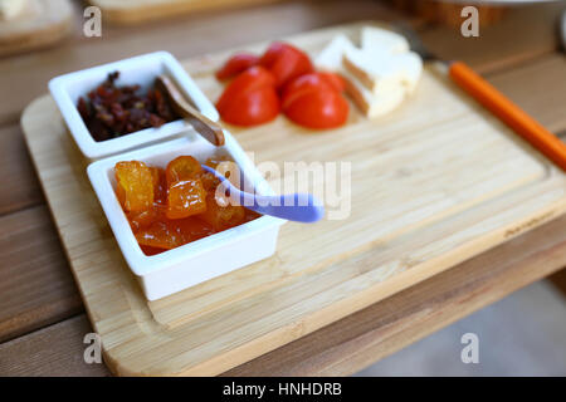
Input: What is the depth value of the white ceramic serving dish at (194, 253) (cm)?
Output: ~33.8 cm.
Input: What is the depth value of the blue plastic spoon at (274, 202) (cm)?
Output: ~34.7 cm.
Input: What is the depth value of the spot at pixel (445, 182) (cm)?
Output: ~42.0 cm.
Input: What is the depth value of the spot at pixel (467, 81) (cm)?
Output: ~47.5 cm.
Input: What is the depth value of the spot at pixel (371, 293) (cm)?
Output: ~37.3 cm.
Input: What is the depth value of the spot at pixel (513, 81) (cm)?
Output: ~51.0 cm.
